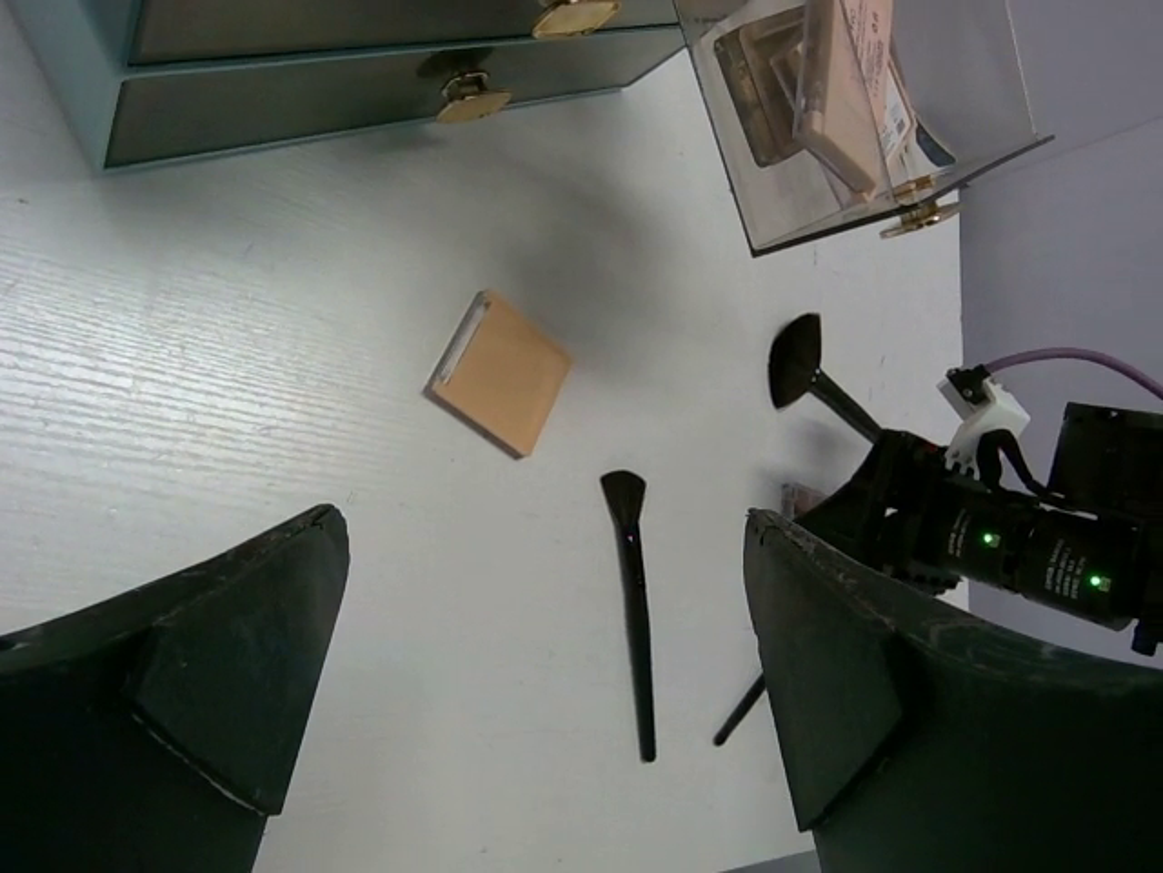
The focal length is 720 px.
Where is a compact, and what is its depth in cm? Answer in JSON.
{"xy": [500, 373], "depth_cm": 38.6}
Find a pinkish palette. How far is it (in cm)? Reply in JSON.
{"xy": [845, 82], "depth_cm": 26.5}
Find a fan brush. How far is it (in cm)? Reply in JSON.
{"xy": [798, 357], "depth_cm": 55.1}
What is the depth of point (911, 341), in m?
0.695
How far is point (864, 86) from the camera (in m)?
0.273
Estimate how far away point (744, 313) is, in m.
0.537
